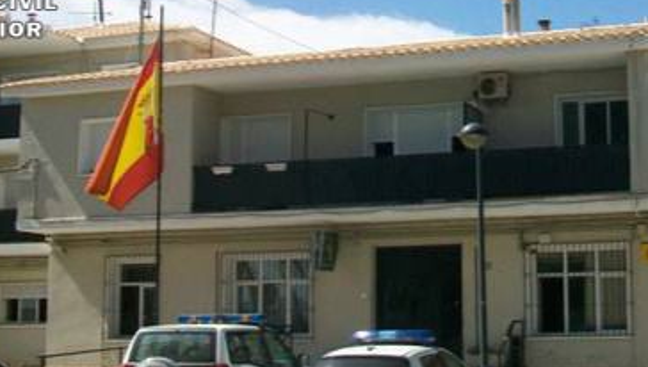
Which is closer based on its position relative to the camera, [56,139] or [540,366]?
[540,366]

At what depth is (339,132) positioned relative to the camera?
25.2 meters

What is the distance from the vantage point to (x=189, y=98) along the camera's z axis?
2518cm

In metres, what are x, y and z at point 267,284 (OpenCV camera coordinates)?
(-1.14, 2.04, 24.53)

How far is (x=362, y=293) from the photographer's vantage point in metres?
23.6

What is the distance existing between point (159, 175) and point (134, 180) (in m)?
0.52

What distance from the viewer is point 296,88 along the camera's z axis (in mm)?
25507

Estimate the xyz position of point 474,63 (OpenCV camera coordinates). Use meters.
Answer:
(2.89, -2.31, 22.97)

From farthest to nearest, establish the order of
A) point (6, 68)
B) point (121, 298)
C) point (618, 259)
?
point (6, 68), point (121, 298), point (618, 259)

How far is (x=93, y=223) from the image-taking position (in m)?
25.2

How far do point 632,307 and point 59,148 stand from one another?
1265 cm

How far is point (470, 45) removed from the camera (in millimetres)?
22805

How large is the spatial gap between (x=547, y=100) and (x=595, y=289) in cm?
396

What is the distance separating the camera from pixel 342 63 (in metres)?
23.6

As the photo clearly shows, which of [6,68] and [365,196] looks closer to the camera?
[365,196]

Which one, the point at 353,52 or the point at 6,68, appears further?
the point at 6,68

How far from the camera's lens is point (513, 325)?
2199 cm

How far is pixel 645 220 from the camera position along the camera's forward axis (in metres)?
21.3

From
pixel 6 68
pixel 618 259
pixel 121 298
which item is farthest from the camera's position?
pixel 6 68

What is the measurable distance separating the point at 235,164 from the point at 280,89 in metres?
1.91

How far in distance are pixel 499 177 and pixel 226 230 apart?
5759 millimetres

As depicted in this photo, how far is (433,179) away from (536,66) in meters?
3.00

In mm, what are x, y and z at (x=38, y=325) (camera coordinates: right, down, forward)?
(-7399, 3670, 31551)
